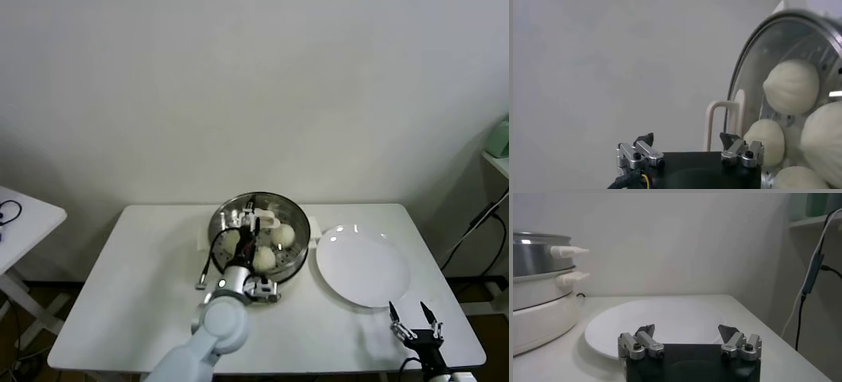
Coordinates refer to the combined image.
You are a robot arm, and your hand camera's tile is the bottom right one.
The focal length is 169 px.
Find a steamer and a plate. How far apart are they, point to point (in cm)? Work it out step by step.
Steamer: at (538, 296), depth: about 32.0 cm
Plate: at (668, 321), depth: about 45.1 cm
Difference across the image: about 25.0 cm
Depth difference = 45.1 - 32.0 = 13.1 cm
Straight-line distance = sqrt(difference across the image^2 + depth difference^2) = sqrt(25.0^2 + 13.1^2) = 28.2 cm
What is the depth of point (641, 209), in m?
0.612
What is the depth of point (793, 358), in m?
0.300
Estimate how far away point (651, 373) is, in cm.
12.4
